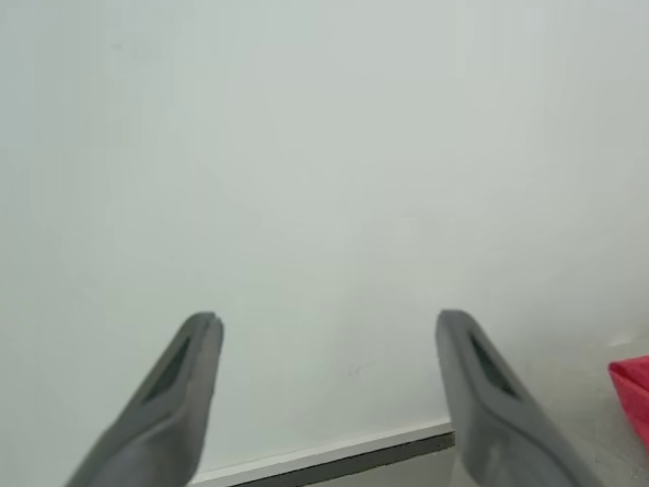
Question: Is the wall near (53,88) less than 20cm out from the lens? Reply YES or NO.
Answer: NO

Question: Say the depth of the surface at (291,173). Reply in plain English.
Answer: Approximately 62.3cm.

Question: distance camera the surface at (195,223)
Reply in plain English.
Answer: Depth: 59.3cm.

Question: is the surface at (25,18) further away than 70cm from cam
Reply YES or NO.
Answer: NO

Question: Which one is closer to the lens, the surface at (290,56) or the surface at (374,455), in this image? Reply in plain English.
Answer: The surface at (290,56).

